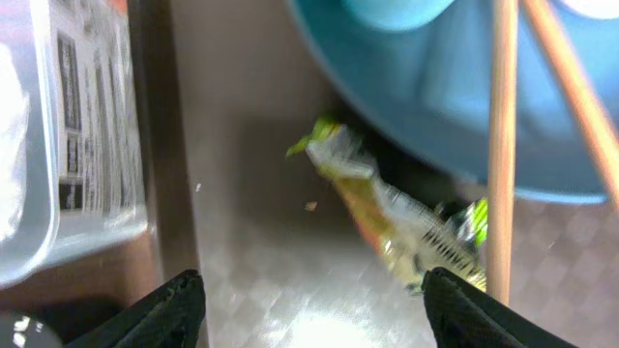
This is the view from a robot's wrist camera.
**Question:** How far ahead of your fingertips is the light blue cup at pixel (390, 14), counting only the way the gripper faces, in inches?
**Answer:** 3.5 inches

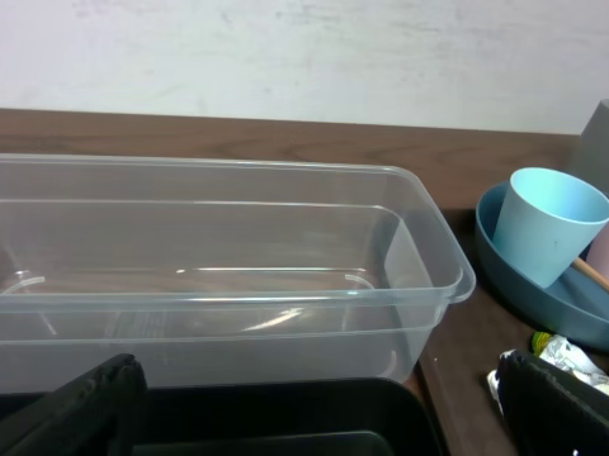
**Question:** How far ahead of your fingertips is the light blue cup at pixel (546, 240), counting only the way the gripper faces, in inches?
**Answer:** 7.9 inches

